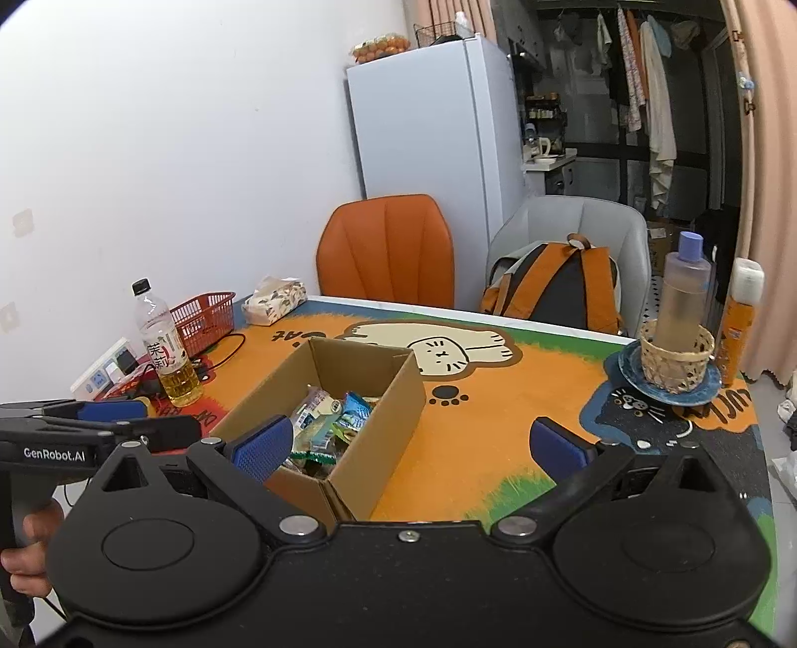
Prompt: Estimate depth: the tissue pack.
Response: 80.3 cm

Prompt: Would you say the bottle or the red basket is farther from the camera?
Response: the red basket

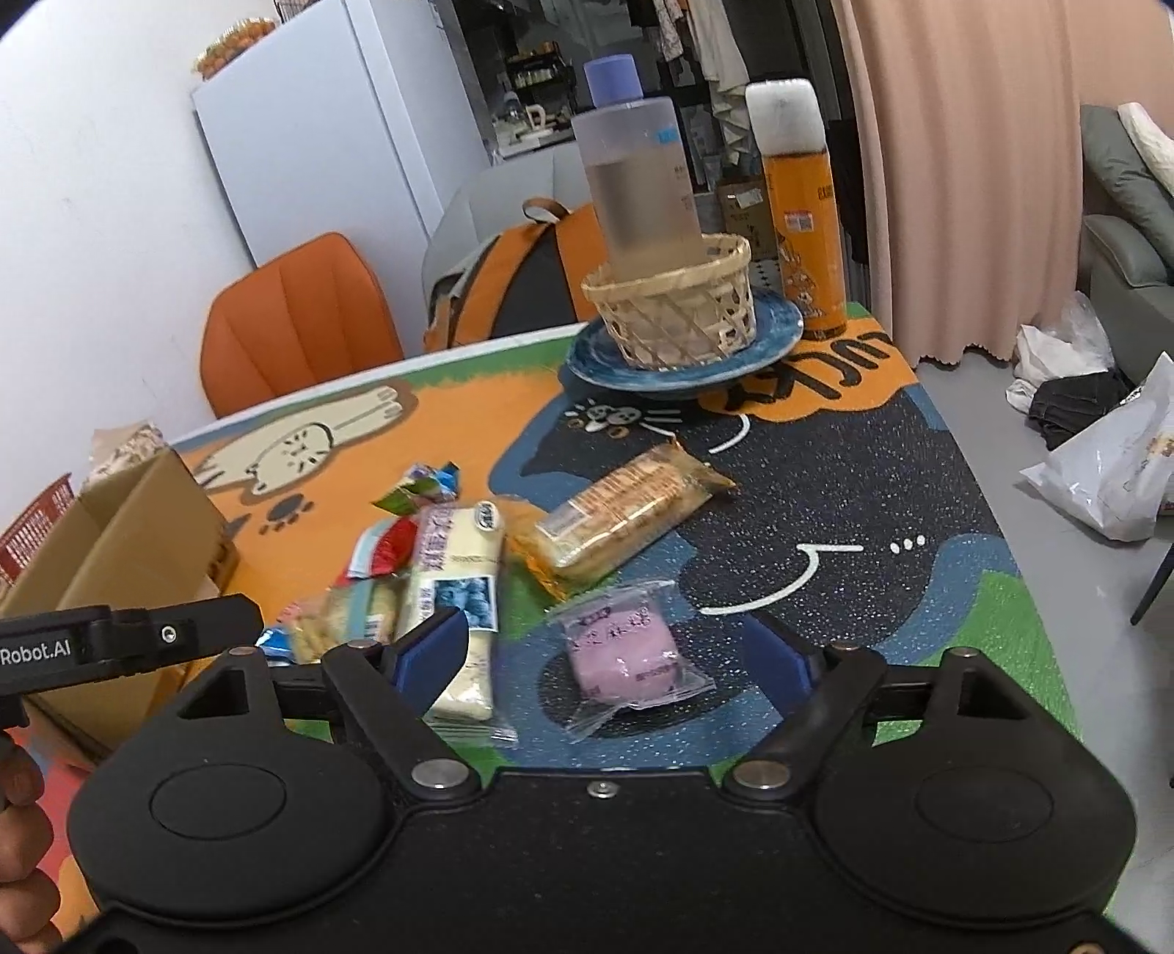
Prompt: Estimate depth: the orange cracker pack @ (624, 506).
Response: 24.7 cm

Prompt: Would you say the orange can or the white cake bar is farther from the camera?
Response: the orange can

